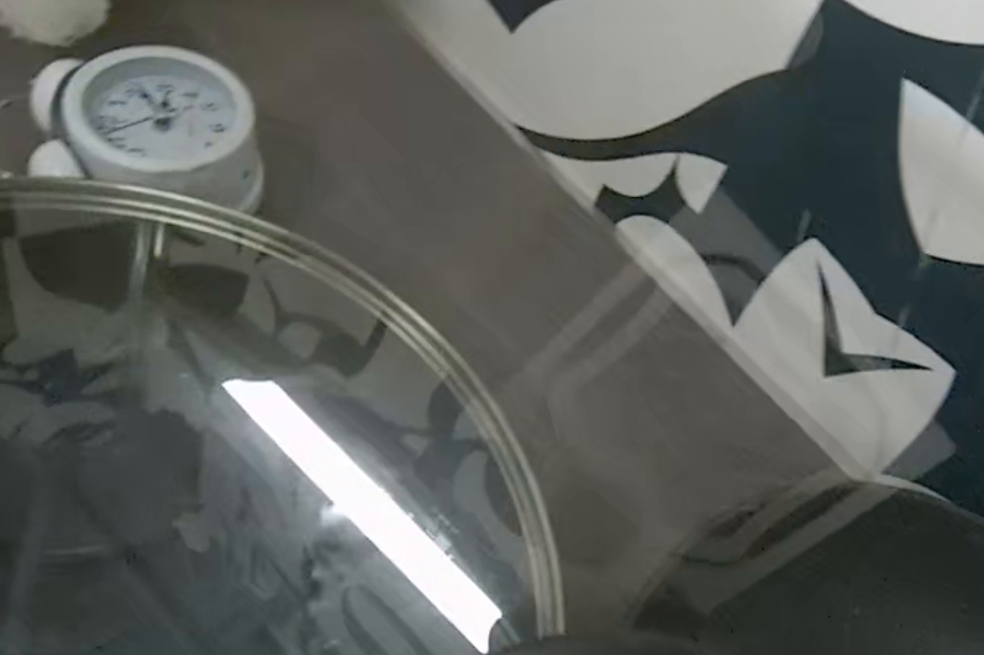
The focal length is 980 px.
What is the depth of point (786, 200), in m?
0.543
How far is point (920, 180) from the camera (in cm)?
49.2
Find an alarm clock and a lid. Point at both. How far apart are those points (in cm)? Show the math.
Alarm clock: at (146, 117), depth ≈ 45.2 cm
Lid: at (584, 251), depth ≈ 57.8 cm
Difference in the image plane ≈ 19.8 cm
Depth difference = 57.8 − 45.2 = 12.6 cm
Distance = √(difference in the image plane² + depth difference²) = √(19.8² + 12.6²) = 23.5 cm
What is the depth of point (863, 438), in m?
0.583
